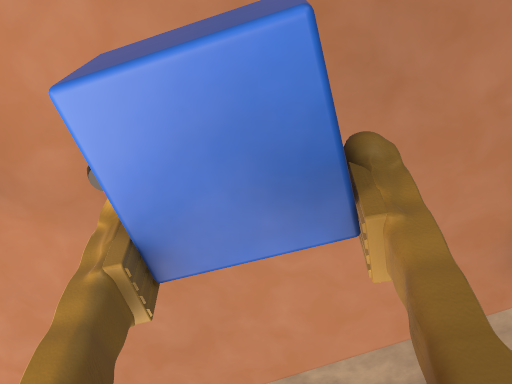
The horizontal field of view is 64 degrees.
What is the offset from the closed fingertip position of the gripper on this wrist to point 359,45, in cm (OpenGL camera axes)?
(8.0, 11.3, -17.3)

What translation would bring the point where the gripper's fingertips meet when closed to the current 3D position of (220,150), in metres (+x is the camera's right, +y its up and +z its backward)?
(-0.007, 0.012, 0.040)

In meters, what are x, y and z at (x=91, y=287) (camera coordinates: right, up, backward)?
(-0.040, -0.023, -0.100)

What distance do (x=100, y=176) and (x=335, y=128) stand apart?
0.187 ft

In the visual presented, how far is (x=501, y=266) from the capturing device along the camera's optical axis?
1.376 ft

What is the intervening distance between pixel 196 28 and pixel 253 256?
6.0cm

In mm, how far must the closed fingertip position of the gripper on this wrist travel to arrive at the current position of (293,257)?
286

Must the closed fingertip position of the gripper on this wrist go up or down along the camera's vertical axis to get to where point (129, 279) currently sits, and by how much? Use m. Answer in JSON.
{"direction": "down", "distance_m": 0.020}

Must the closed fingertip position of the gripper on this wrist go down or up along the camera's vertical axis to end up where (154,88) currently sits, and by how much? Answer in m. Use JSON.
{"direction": "up", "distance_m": 0.024}

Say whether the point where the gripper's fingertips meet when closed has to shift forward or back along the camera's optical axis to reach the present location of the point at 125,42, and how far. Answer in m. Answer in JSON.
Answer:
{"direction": "forward", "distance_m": 0.171}

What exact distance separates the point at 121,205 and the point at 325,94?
0.186 feet

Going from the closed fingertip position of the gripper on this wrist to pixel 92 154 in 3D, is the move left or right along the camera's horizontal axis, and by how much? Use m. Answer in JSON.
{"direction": "left", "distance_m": 0.037}

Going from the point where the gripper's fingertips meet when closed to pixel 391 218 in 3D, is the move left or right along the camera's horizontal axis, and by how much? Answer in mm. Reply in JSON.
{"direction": "right", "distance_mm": 33}

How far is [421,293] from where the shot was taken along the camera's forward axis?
0.075 meters

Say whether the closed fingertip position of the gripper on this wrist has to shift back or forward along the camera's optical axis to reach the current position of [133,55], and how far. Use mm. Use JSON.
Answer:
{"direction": "back", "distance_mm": 45}

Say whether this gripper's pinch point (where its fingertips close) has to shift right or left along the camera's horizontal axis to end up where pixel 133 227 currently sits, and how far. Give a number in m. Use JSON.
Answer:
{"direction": "left", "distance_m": 0.030}

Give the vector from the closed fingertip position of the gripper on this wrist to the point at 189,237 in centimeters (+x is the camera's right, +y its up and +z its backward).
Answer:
(-1.6, -1.0, 2.7)

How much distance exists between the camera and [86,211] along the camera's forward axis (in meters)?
0.383

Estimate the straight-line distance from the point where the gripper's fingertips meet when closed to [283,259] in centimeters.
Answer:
28.7

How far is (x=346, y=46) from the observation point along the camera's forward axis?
309 millimetres
